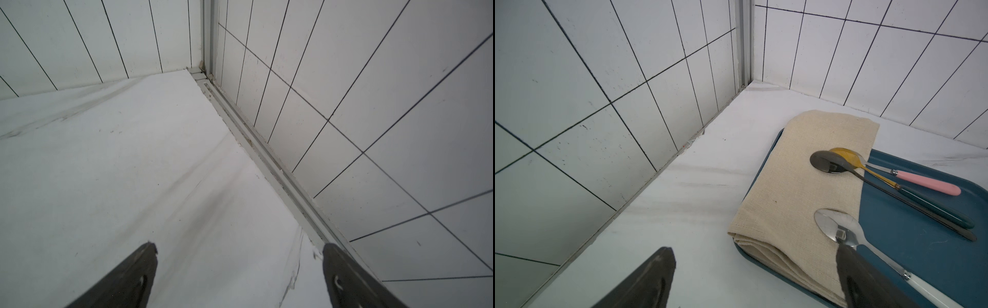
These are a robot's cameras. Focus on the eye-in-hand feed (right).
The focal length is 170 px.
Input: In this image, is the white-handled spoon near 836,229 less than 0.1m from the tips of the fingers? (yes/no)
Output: no
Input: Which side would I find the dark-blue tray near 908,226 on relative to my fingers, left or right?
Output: right
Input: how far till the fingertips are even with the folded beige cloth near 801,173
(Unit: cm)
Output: 15
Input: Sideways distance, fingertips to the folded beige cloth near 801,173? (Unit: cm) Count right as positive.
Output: 8
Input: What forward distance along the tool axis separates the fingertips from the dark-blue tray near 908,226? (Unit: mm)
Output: 92
